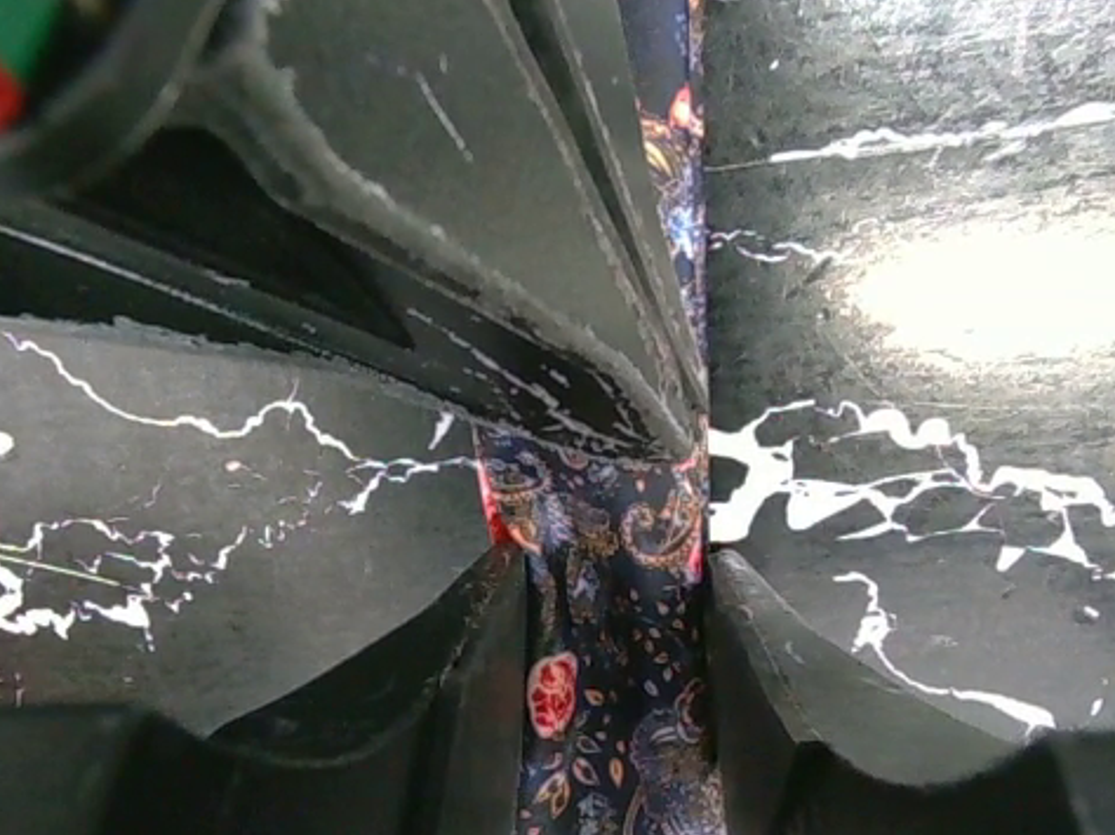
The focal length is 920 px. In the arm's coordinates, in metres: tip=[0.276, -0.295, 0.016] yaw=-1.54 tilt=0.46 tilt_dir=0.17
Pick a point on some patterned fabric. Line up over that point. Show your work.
Patterned fabric: pixel (619, 803)
Going straight down, the gripper lands at: (624, 567)
Error right in the image ≈ 0.001 m
Error up in the image ≈ -0.026 m
Image right, in the arm's axes = (cos(yaw), sin(yaw)) = (cos(-1.54), sin(-1.54)) = (0.031, -1.000)
Image up, in the arm's axes = (-sin(yaw), cos(yaw)) = (1.000, 0.031)
Move = error right × image right + error up × image up = 0.001 × (0.031, -1.000) + (-0.026) × (1.000, 0.031) = (-0.026, -0.002) m
Target = tip + move = (0.276, -0.295) + (-0.026, -0.002) = (0.250, -0.297) m
Length of the move = √((-0.026)² + (-0.002)²) = 0.026 m
Lined up already (within 0.02 m)? 0.026 ≥ 0.02, so no
